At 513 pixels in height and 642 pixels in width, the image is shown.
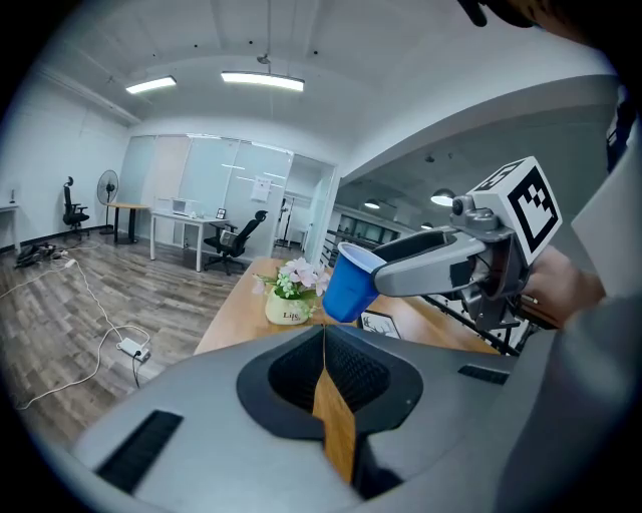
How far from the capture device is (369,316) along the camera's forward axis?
0.517 m

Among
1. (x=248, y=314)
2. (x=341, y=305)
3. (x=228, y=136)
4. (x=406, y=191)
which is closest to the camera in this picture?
(x=341, y=305)

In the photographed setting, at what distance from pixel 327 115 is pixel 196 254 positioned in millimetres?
3926

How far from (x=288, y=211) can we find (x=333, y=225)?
171.7 centimetres

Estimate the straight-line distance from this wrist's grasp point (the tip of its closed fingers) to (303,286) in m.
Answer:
0.279

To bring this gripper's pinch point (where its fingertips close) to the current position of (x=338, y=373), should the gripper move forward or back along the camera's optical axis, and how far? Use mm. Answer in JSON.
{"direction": "back", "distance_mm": 24}

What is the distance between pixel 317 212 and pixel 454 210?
3.668m

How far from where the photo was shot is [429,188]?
3748mm

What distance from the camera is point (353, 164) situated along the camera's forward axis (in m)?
2.676

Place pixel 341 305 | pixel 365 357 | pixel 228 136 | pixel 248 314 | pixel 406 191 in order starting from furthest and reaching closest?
pixel 406 191 → pixel 228 136 → pixel 248 314 → pixel 341 305 → pixel 365 357

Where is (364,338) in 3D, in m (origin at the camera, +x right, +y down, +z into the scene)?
(0.026, 0.051, 0.082)

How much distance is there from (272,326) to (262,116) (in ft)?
12.462

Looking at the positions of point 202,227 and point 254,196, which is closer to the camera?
point 202,227

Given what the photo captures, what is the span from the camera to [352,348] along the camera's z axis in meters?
0.076

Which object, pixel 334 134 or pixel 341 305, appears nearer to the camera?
pixel 341 305

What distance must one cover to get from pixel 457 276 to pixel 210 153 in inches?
152.03

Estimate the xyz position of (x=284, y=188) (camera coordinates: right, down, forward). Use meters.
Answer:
(-0.760, -1.322, 2.920)

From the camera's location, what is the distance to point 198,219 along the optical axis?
183.9 centimetres

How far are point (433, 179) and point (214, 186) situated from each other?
524.1cm

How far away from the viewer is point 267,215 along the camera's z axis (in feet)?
9.645

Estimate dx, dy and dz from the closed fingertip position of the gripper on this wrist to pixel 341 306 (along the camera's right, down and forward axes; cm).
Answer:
(1.2, -0.1, 3.5)

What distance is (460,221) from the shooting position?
122mm

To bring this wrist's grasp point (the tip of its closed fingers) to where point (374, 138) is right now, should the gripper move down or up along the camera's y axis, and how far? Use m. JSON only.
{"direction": "up", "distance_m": 1.876}

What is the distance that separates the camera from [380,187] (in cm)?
502.2

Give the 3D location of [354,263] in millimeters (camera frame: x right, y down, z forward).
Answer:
(29, 9, 129)

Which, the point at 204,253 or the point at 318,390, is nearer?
the point at 318,390

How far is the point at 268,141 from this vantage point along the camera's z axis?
2.576 meters
